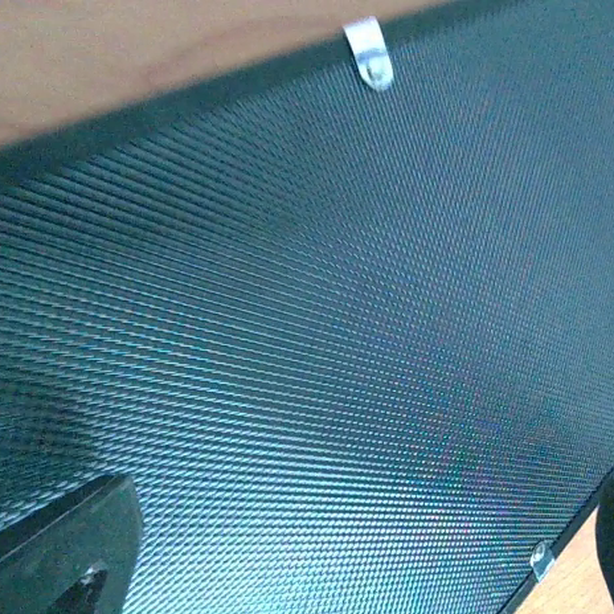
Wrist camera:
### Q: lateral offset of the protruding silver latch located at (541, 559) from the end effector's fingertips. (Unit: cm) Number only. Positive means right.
6.8

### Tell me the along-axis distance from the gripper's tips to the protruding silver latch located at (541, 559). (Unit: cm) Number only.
7.2

